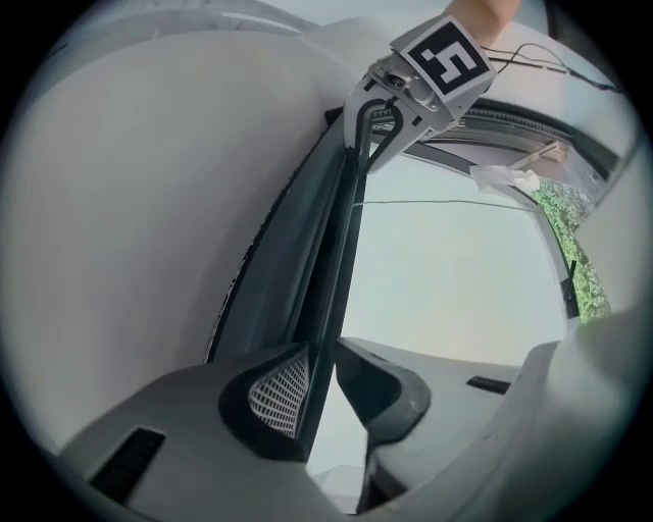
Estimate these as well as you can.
<question>Is the spot at pixel [418, 310] less than 9.9 cm out from the lens?
[1] No
[2] Yes</question>
<answer>1</answer>
<question>Which is nearer to us in this shot, the spot at pixel [292, 121] or the spot at pixel [254, 128]?
[1] the spot at pixel [254, 128]
[2] the spot at pixel [292, 121]</question>
<answer>1</answer>
<question>Report the depth value at the spot at pixel [364, 295].
[1] 22.7 cm
[2] 37.2 cm
[3] 13.9 cm</question>
<answer>1</answer>
<question>Which is farther out, the spot at pixel [438, 284] or the spot at pixel [201, 170]?
[1] the spot at pixel [201, 170]
[2] the spot at pixel [438, 284]</question>
<answer>2</answer>
<question>What distance is the spot at pixel [273, 307] from the camera at?
[1] 16.9 cm
[2] 10.7 cm</question>
<answer>2</answer>
<question>How far apart are the spot at pixel [254, 128] and the spot at pixel [201, 170] in real space, point to point?
[1] 7.3 cm
[2] 11.4 cm</question>
<answer>2</answer>
